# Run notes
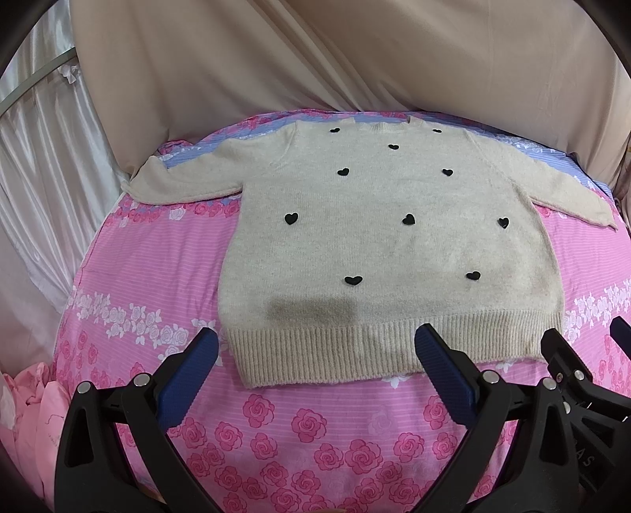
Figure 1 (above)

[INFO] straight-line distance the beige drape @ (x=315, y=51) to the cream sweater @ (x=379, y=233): 0.412 m.
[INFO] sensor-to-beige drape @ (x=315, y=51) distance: 0.369 m.
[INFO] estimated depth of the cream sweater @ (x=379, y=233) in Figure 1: 0.294 m.
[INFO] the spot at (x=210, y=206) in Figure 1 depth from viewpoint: 0.377 m.
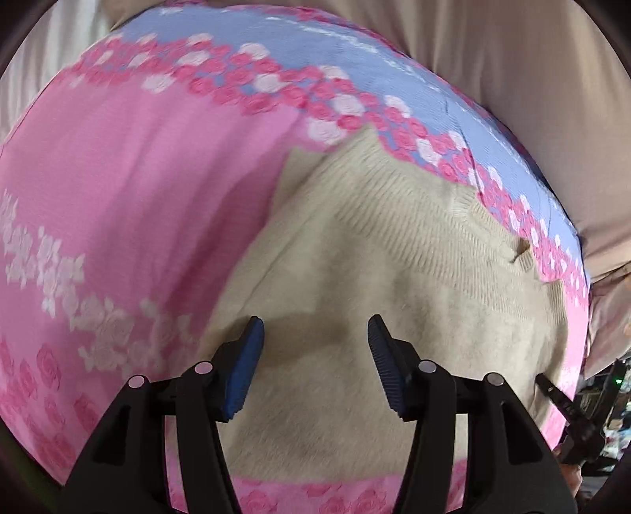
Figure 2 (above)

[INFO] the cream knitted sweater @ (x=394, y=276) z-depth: 0.158 m.
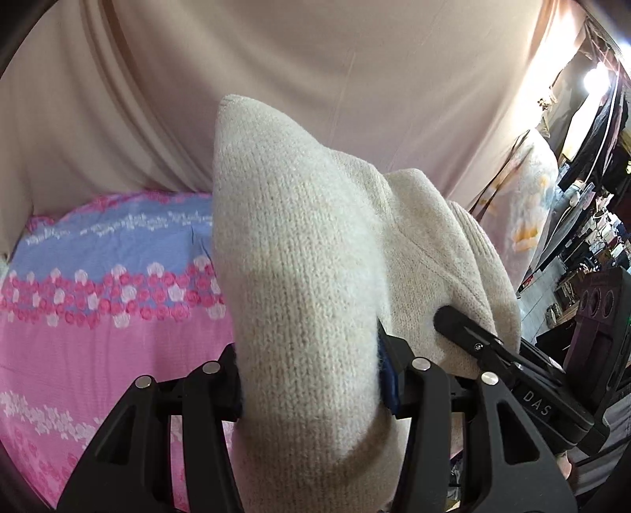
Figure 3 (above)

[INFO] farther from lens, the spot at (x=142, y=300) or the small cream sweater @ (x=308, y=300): The spot at (x=142, y=300).
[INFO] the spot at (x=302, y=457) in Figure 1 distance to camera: 0.187 m.
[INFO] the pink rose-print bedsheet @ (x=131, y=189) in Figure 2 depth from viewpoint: 0.137 m.
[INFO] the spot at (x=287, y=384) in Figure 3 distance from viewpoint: 0.070 m.
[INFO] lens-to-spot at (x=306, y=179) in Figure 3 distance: 0.097 m.
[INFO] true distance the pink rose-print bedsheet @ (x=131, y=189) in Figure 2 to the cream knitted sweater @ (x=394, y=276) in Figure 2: 0.201 m.
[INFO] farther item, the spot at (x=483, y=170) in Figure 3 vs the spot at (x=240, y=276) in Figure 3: The spot at (x=483, y=170) in Figure 3.
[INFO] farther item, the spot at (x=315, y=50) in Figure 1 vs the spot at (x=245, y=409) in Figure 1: The spot at (x=315, y=50) in Figure 1.
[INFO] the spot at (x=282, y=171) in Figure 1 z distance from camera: 0.369 m.
